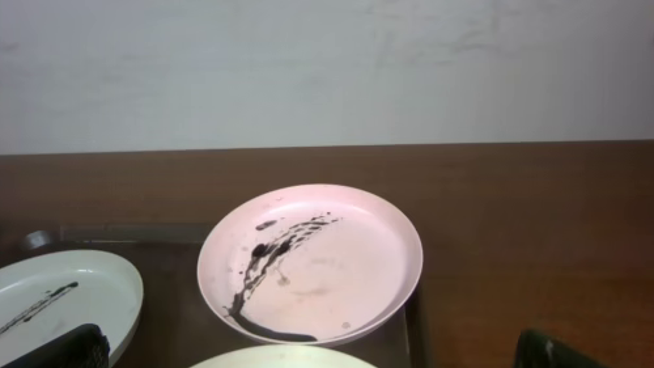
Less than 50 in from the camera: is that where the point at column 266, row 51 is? yes
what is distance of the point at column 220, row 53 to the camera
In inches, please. 23.0 in
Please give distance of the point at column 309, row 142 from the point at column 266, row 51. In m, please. 0.142 m
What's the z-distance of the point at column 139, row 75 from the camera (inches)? 24.1 in
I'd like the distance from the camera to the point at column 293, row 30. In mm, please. 559 mm
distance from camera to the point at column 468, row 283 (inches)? 14.0 in
